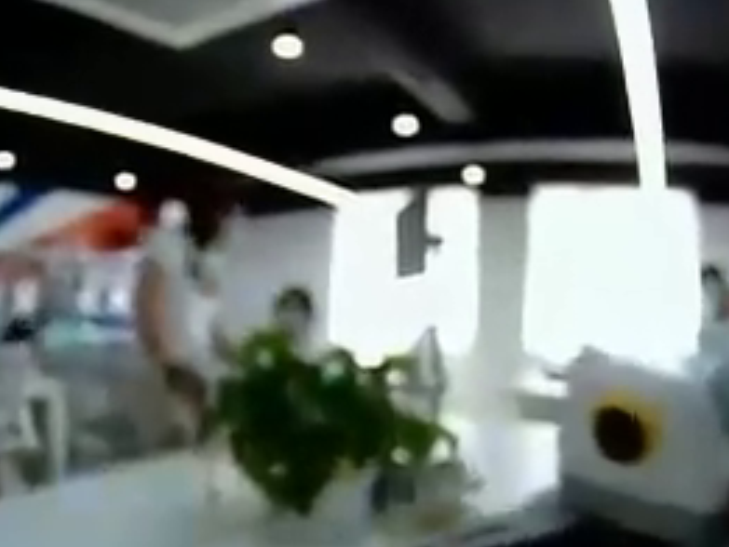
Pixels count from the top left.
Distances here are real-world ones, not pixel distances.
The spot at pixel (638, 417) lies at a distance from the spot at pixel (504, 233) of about 5.43 m.
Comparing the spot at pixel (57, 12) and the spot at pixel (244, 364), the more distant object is the spot at pixel (57, 12).
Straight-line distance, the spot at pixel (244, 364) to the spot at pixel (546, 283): 4.72 m.
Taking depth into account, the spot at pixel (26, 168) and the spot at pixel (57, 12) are 2.47 m apart.
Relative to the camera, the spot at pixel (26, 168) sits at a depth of 4.80 m.
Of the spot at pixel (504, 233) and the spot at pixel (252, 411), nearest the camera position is the spot at pixel (252, 411).
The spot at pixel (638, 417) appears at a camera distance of 0.18 m.
